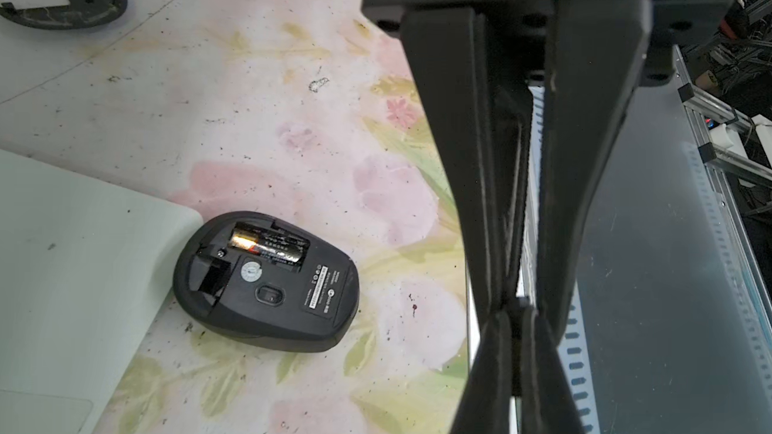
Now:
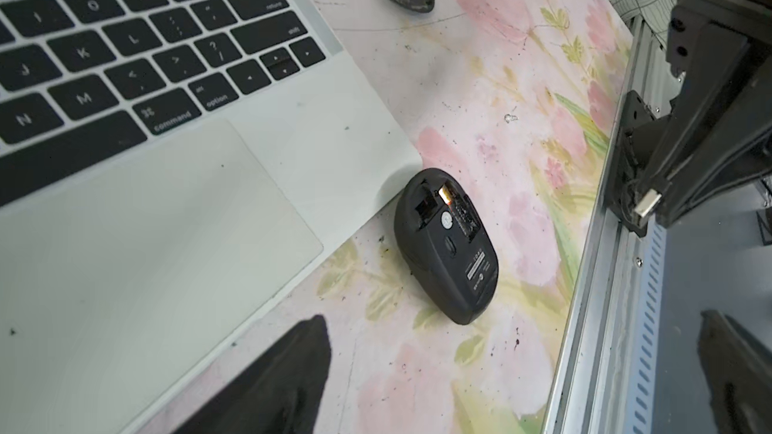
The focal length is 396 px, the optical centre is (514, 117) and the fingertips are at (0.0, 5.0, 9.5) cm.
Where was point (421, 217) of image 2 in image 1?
[209, 293]
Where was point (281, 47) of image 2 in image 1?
out of view
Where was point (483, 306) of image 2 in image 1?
[347, 319]
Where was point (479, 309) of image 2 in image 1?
[343, 325]
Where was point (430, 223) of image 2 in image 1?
[227, 291]
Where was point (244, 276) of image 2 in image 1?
out of view
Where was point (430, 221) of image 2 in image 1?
[226, 289]
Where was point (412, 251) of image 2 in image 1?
[228, 324]
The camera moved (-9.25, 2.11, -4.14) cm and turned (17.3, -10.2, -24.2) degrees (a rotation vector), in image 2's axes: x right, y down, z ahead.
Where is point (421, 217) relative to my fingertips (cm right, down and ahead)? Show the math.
Same point in image 1: (209, 293)
Lens distortion: small
With the camera's turn undone = (209, 293) rotated by (-17.3, 10.2, 24.2) degrees = (210, 282)
Parallax in x = 210 - 421 = -211 px
Pixels from centre = 210 - 514 = -304 px
Depth = (focal length · move right - pixels from centre · move ahead) / parallax = (396 · (-9.25) - (-304) · (-4.14)) / (-211) = (-3663 - 1258.56) / (-211) = -4921.56 / (-211) = 23.3 cm
Right of the camera ≈ -5.5 cm
Down from the camera ≈ 5.5 cm
From the fingertips = (right, down, depth) - fingertips = (-5.5, 5.5, 23.3) - (0.0, 5.0, 9.5) = (-5.5, 0.5, 13.8) cm
Is that point where the fingertips would close? no
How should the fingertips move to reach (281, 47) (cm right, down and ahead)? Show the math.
Same point in image 1: out of view, so can't triangulate
Estimated depth ≈ 23.9 cm
Right of the camera ≈ -14.0 cm
Down from the camera ≈ -3.9 cm
From the fingertips = (right, down, depth) - fingertips = (-14.0, -3.9, 23.9) - (0.0, 5.0, 9.5) = (-14.0, -8.9, 14.4) cm
Is that point where the fingertips would close? no
